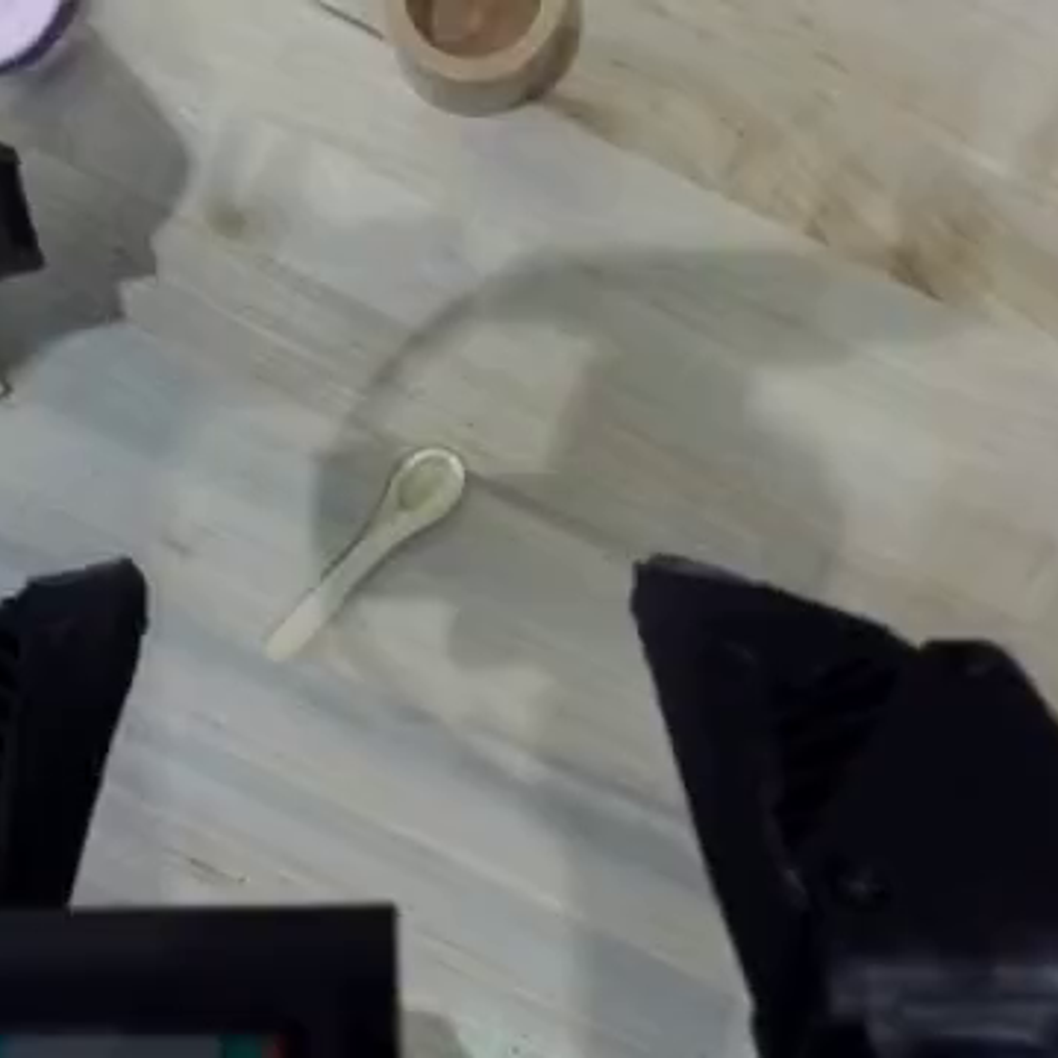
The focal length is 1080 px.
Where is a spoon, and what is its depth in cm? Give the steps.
Location: (374, 545)
Opposite edges: (266, 646), (457, 454)
Size in the image = √((457 − 266)² + (646 − 454)²) = 271 px
Actual size ≈ 11.0 cm
Distance = focal length × actual size / size in the image = 1080 × 11.0 / 271 = 43.8 cm
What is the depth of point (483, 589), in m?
0.427
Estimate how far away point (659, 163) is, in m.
0.392
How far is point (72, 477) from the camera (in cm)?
43.4
